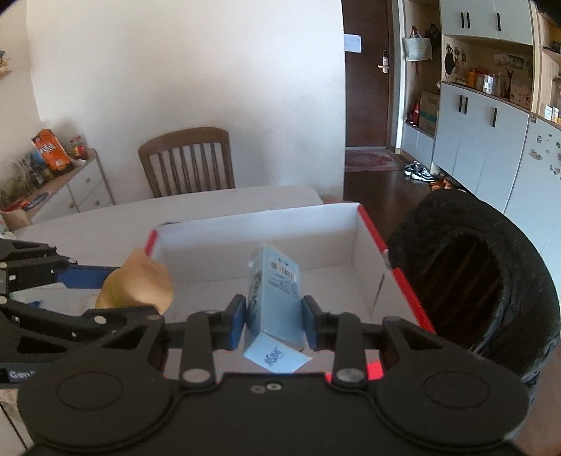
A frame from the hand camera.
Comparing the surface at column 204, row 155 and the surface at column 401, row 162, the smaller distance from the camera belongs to the surface at column 204, row 155.
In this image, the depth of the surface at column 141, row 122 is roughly 105 cm.
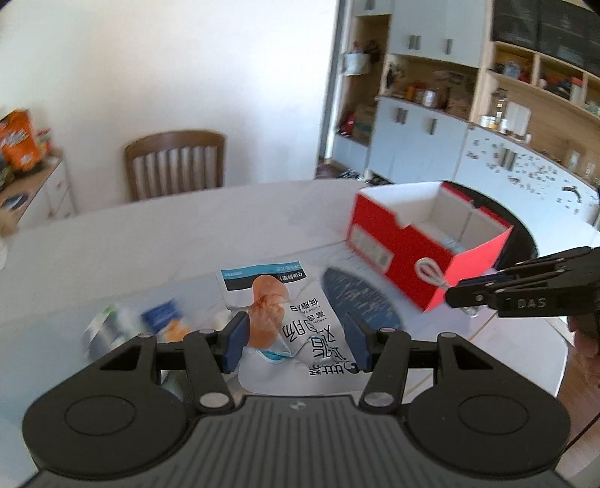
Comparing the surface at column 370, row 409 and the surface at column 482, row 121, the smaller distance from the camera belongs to the surface at column 370, row 409.
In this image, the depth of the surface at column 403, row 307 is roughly 40 cm.
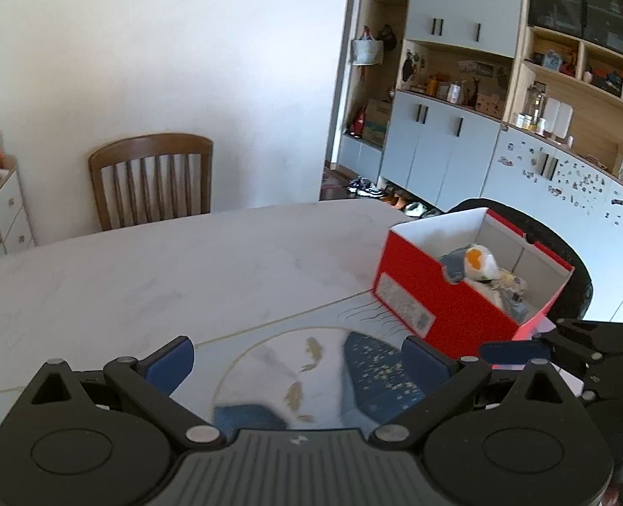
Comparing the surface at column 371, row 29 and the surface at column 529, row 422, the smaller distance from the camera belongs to the surface at column 529, row 422.
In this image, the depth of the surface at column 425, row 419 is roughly 6 cm.
